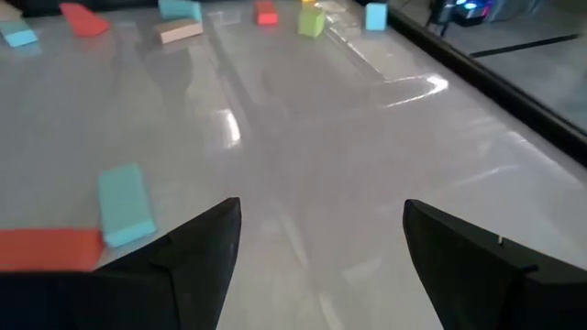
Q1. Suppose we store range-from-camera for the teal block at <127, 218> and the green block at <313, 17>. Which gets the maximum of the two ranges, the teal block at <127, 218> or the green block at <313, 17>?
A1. The green block

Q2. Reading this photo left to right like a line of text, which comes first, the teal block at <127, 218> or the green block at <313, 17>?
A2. The teal block

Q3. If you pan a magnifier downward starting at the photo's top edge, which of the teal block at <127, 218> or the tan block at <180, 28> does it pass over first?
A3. The tan block

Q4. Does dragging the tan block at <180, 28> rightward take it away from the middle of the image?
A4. No

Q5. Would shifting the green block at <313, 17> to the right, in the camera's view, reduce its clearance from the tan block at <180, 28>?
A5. No

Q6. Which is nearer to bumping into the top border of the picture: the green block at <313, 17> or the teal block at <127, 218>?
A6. The green block

